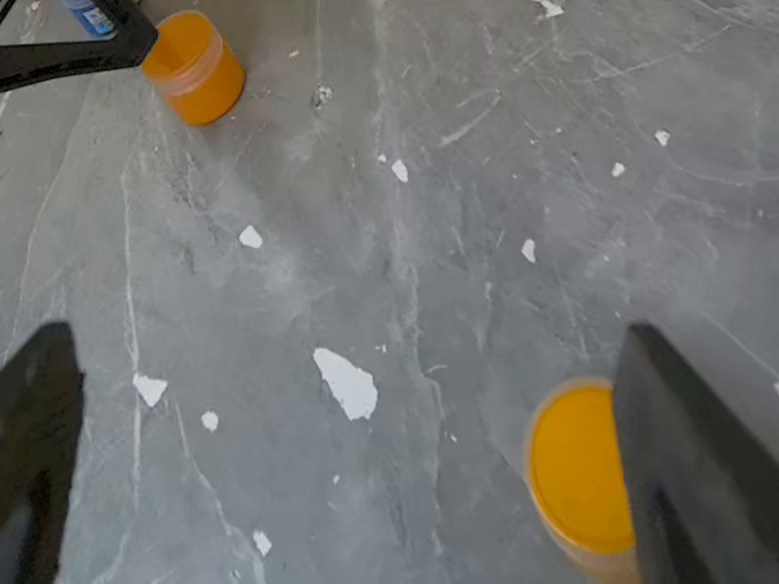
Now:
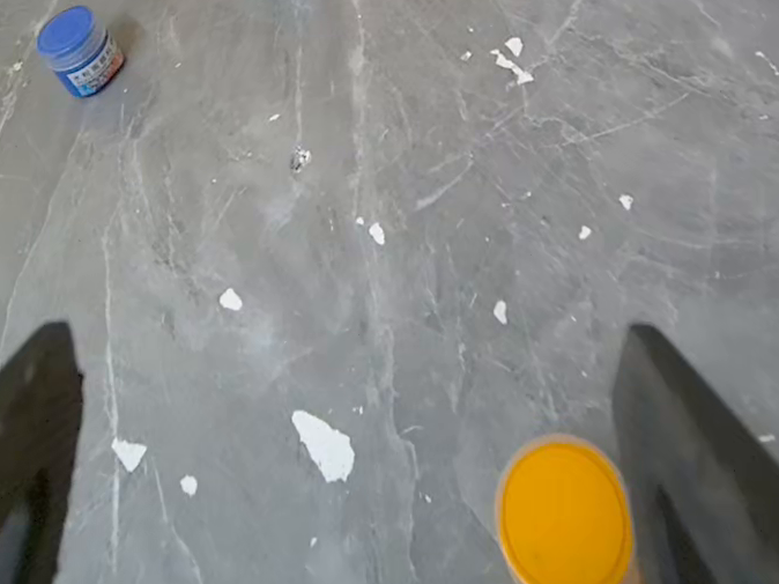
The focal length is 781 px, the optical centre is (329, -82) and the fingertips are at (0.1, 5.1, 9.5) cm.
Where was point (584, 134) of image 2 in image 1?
[617, 69]
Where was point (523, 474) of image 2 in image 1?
[553, 417]
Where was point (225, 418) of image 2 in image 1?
[246, 355]
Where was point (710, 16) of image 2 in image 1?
out of view
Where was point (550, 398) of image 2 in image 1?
[581, 339]
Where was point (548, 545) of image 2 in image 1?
[577, 492]
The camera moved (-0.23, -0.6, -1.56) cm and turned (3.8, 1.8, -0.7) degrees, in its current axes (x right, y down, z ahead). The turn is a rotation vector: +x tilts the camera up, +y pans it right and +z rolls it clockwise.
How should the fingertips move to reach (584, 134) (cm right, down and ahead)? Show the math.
Same point in image 1: (617, 69)
Lens distortion: small, but non-square pixels can throw off triangulation
Depth by eye: about 29.4 cm
Right of the camera: about 9.6 cm
Down from the camera: about 7.6 cm
Offset = (right, down, depth) - fingertips = (9.6, 7.6, 29.4) - (0.1, 5.1, 9.5) = (9.5, 2.5, 19.9) cm
Between the fingers? no
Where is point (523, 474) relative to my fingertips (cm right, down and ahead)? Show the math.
Same point in image 1: (553, 417)
Lens distortion: small, but non-square pixels can throw off triangulation
Depth by eye: about 19.1 cm
Right of the camera: about 4.7 cm
Down from the camera: about 12.7 cm
Offset = (right, down, depth) - fingertips = (4.7, 12.7, 19.1) - (0.1, 5.1, 9.5) = (4.6, 7.6, 9.6) cm
Between the fingers? no
